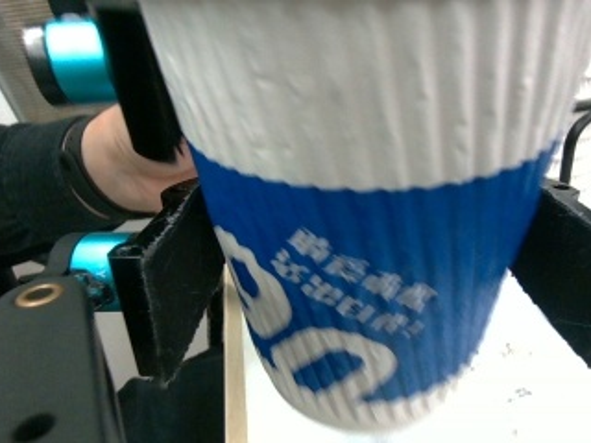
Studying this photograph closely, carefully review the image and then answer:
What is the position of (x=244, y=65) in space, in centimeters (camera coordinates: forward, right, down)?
(6.5, -0.8, -2.5)

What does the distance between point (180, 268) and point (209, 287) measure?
0.046 ft

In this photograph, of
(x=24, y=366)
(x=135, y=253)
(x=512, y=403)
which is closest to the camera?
(x=24, y=366)

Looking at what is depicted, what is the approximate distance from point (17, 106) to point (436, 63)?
110.50 inches

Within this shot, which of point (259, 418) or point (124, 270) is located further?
point (259, 418)

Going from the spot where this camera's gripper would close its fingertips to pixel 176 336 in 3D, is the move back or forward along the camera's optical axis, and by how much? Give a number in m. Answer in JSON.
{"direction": "back", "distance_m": 0.027}

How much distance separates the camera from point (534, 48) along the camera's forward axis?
0.061 m

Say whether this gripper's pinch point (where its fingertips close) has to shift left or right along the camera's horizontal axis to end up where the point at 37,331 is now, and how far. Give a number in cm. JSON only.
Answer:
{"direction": "left", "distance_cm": 5.5}

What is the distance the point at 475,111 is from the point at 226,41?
42mm

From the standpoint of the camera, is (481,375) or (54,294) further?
(481,375)

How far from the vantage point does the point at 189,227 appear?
8.6 cm

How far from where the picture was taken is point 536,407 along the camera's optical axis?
0.707ft

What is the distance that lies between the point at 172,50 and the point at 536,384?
0.260 meters

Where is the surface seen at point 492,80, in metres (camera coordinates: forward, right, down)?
(0.062, 0.032, -0.023)

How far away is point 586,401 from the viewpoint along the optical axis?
211 millimetres

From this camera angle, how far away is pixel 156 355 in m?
0.079

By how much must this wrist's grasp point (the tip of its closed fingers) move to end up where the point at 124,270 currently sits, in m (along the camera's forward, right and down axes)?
(-0.038, -0.049, 0.002)

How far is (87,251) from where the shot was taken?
8.4 cm

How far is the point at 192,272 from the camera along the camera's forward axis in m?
0.088

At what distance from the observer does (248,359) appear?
0.945ft

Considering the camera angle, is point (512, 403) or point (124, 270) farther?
point (512, 403)

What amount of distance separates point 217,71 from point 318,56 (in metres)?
0.018

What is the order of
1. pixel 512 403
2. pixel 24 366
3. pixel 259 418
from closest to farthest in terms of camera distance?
1. pixel 24 366
2. pixel 512 403
3. pixel 259 418

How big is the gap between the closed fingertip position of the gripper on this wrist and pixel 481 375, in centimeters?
18.4

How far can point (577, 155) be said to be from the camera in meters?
0.273

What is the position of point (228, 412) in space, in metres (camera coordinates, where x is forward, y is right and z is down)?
(0.254, -0.041, 0.119)
